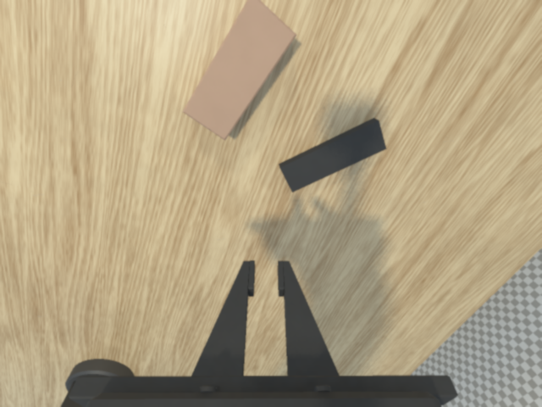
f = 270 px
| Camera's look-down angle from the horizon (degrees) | 60 |
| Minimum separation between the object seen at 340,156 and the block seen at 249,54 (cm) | 5.8 |
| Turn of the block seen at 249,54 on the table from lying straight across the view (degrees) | 53 |
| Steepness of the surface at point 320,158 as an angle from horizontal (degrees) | 0 |
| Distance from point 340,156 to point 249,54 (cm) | 12.2 |
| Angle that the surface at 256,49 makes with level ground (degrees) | 0 |
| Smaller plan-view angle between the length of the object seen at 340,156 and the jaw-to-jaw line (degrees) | 27 |
